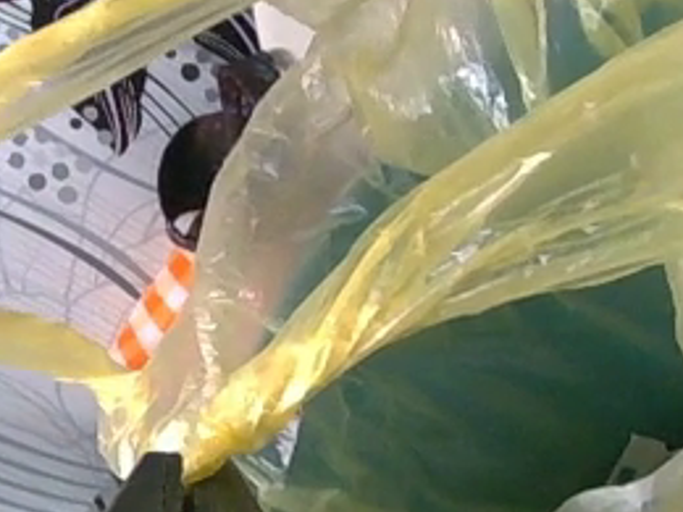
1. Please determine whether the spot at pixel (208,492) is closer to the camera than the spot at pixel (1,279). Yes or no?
Yes.
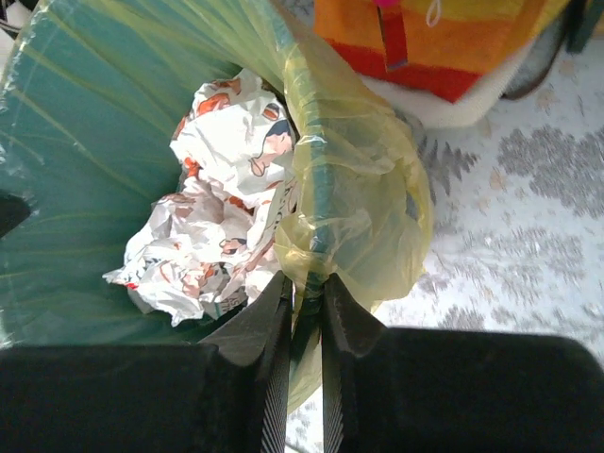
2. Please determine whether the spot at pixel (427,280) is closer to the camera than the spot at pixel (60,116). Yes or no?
No.
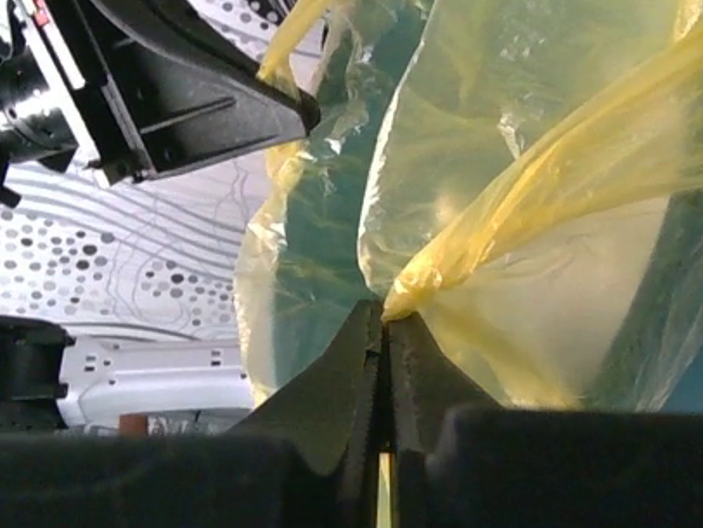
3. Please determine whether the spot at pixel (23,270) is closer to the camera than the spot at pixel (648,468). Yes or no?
No.
